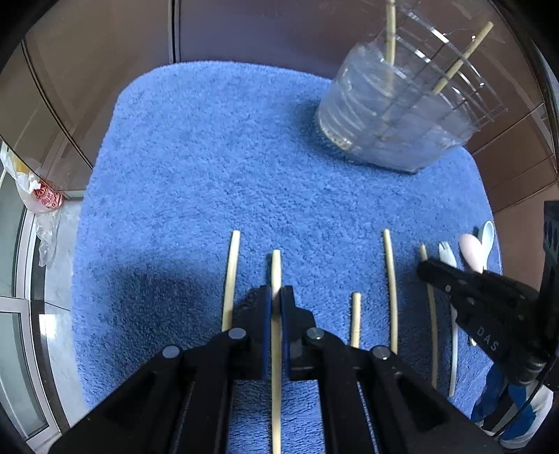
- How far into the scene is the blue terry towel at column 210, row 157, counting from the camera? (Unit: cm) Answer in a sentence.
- In this image, the depth of the blue terry towel at column 210, row 157 is roughly 14.5 cm.
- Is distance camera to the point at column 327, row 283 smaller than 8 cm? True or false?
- false
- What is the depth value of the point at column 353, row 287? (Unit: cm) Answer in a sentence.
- The photo places the point at column 353, row 287 at a depth of 14.5 cm.
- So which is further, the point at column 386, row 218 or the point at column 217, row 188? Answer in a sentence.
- In terms of distance to the camera, between the point at column 386, row 218 and the point at column 217, row 188 the larger belongs to the point at column 386, row 218.
